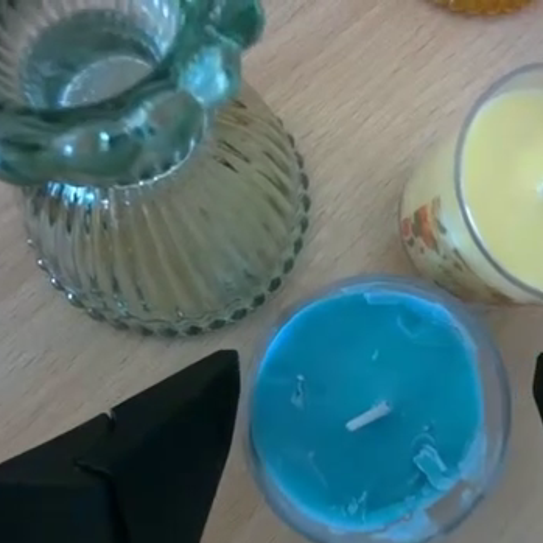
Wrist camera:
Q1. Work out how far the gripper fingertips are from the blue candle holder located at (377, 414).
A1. Close to 1.3 centimeters.

